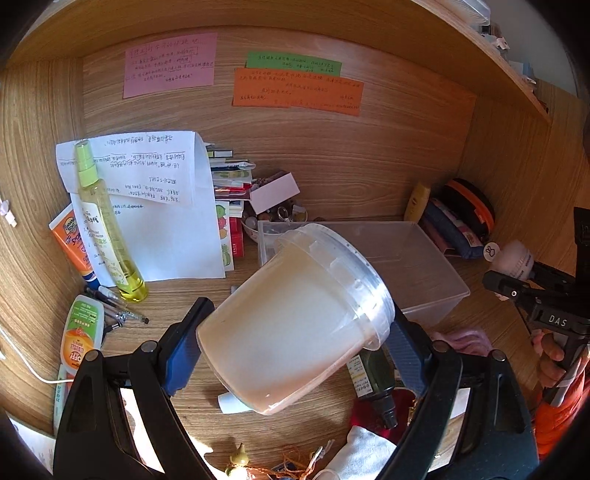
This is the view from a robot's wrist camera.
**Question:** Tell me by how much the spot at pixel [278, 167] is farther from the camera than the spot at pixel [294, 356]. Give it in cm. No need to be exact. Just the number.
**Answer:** 29

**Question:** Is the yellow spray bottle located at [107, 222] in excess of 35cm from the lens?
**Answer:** No.

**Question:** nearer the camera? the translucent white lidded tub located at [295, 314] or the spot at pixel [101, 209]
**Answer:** translucent white lidded tub located at [295, 314]

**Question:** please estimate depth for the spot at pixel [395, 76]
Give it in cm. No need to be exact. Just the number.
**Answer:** 30

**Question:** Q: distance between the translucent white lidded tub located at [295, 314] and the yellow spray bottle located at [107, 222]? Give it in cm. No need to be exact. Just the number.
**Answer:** 23

